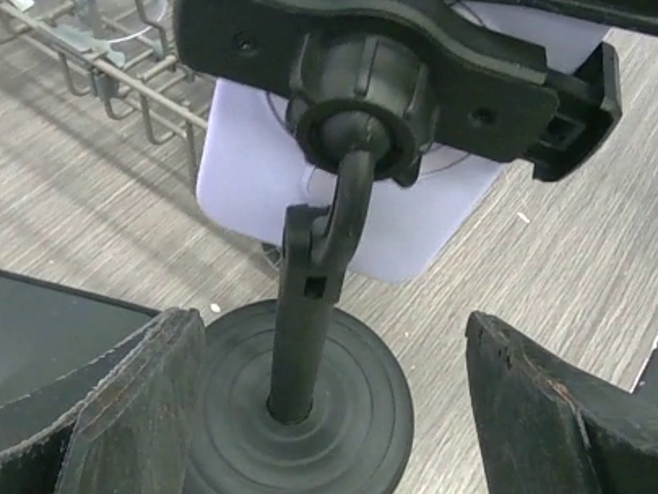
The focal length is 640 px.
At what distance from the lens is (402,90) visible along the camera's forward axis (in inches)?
4.49

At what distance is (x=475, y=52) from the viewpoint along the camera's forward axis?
11.8 centimetres

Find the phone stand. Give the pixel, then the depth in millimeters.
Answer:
(299, 426), 271 millimeters

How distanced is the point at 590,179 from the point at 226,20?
33.1 cm

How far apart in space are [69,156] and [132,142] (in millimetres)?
36

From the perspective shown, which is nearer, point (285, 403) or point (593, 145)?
point (593, 145)

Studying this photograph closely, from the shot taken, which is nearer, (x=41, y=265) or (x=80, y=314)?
(x=80, y=314)

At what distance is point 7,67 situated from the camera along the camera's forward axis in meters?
0.407

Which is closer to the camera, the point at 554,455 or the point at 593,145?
the point at 554,455

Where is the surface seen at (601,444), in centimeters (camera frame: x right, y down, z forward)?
(3.2, 2.3, 7.4)

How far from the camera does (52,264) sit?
325 millimetres

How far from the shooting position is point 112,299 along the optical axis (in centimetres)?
30.3

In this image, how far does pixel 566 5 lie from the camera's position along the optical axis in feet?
0.367

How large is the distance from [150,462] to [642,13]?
0.114 metres

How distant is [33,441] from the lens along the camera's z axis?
0.074 meters

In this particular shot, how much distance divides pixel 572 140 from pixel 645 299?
0.820 feet

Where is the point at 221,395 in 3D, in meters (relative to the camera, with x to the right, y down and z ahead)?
(-0.046, 0.063, 0.273)

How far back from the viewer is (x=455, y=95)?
125mm
